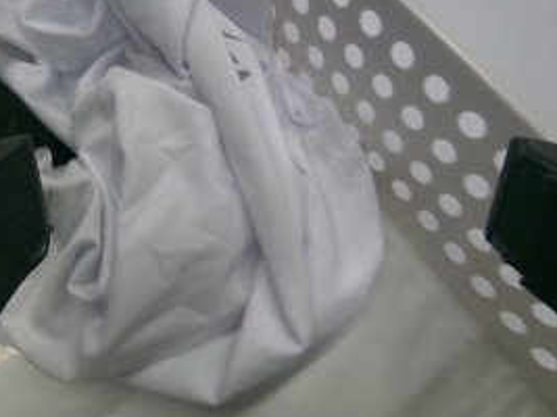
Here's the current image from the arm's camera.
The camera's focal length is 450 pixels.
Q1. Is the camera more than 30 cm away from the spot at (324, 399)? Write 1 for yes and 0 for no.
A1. 0

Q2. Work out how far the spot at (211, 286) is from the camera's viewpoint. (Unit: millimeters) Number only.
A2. 137

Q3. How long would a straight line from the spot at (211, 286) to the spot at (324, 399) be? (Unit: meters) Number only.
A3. 0.066

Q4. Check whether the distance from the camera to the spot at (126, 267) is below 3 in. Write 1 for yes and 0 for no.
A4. 0

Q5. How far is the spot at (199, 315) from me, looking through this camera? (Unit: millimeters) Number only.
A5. 137

